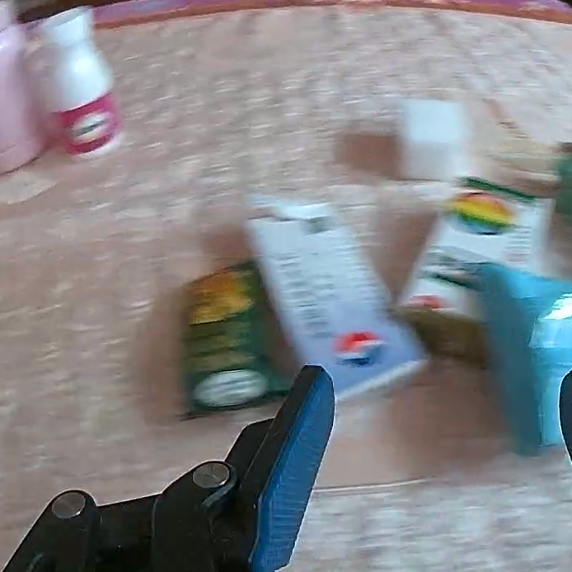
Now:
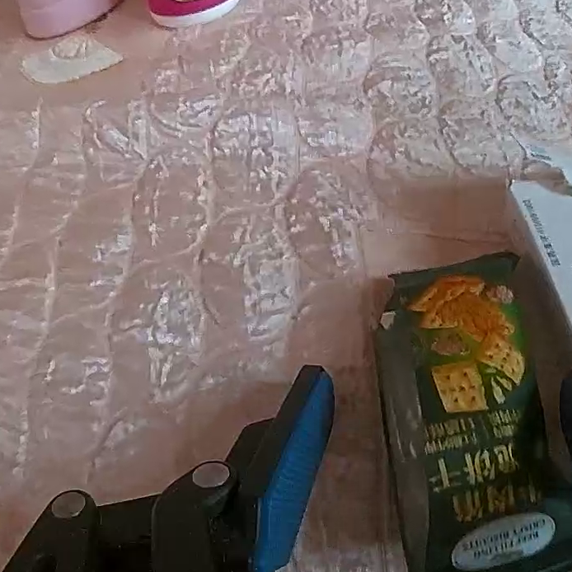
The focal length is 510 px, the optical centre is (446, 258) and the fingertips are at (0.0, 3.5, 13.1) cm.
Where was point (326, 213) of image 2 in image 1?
[168, 255]
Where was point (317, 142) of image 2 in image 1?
[166, 218]
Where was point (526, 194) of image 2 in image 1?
[261, 224]
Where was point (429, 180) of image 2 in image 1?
[220, 229]
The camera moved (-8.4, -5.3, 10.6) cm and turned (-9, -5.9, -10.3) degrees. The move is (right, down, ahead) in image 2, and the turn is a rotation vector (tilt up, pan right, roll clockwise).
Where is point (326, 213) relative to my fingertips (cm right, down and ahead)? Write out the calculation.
Match in image 1: (168, 255)
Lens distortion: too large to triangulate
Estimated depth ≈ 15.7 cm
Right of the camera = (x - centre x) × depth / focal length = (326 - 446) × 15.7 / 510 = -3.7 cm
Down from the camera = (y - centre y) × depth / focal length = (213 - 258) × 15.7 / 510 = -1.4 cm
From the fingertips = (right, down, depth) - fingertips = (-3.7, -1.4, 15.7) - (0.0, 3.5, 13.1) = (-3.7, -4.9, 2.6) cm
Is that point where the fingertips would close? no
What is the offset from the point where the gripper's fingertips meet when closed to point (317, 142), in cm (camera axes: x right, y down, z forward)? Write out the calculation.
Match in image 1: (166, 218)
Lens distortion: too large to triangulate
Estimated depth ≈ 17.2 cm
Right of the camera ≈ -4.5 cm
Down from the camera ≈ -4.1 cm
From the fingertips = (right, down, depth) - fingertips = (-4.5, -4.1, 17.2) - (0.0, 3.5, 13.1) = (-4.5, -7.6, 4.1) cm
Is that point where the fingertips would close? no
